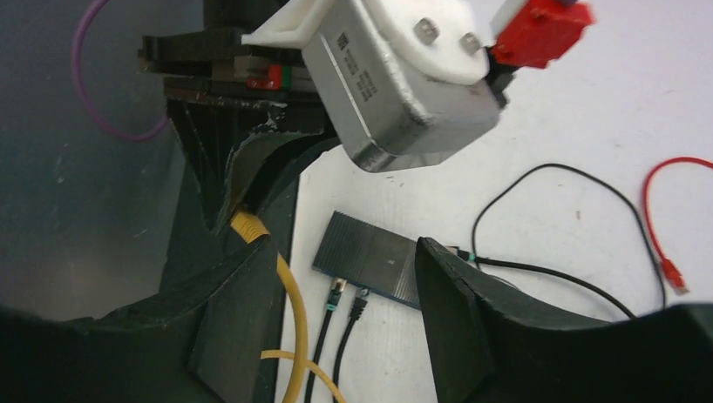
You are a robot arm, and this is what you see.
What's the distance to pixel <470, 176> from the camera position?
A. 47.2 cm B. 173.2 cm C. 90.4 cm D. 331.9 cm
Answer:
A
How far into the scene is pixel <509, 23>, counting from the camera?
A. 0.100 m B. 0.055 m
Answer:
A
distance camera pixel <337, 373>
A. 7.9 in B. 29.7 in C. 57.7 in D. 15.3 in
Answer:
D
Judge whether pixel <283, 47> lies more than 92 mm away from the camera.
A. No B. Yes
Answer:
B
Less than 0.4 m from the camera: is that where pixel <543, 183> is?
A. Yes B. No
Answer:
B
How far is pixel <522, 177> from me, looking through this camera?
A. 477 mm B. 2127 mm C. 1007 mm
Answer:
A
